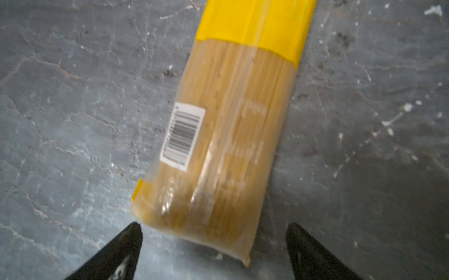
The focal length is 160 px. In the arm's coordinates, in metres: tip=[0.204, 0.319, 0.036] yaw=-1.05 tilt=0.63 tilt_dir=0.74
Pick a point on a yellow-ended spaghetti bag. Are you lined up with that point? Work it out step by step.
Yellow-ended spaghetti bag: pixel (198, 198)
Spot straight below the gripper: (214, 227)
Error right in the picture ~ -0.009 m
Error up in the picture ~ 0.016 m
Picture right, in the arm's axes = (cos(yaw), sin(yaw)) = (cos(-1.05), sin(-1.05)) = (0.498, -0.867)
Picture up, in the arm's axes = (-sin(yaw), cos(yaw)) = (0.867, 0.498)
Move = error right * picture right + error up * picture up = -0.009 * (0.498, -0.867) + 0.016 * (0.867, 0.498) = (0.009, 0.016) m
New position = tip + move = (0.204, 0.319) + (0.009, 0.016) = (0.213, 0.335) m
Distance to move = sqrt(0.009**2 + 0.016**2) = 0.018 m
Lined up (within 0.02 m)? 0.018 < 0.02, so yes
